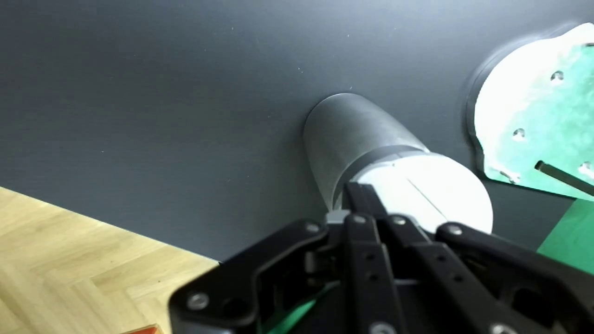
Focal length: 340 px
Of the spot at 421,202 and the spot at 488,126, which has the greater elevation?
The spot at 421,202
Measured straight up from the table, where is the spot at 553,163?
0.7 in
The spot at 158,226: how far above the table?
0.0 in
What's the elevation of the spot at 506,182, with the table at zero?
0.7 in
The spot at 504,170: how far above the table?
0.7 in
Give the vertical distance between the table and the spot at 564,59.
0.7 in
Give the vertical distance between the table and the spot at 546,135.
0.7 in
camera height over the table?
15.5 in
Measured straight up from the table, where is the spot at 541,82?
0.7 in
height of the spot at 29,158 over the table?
0.0 in
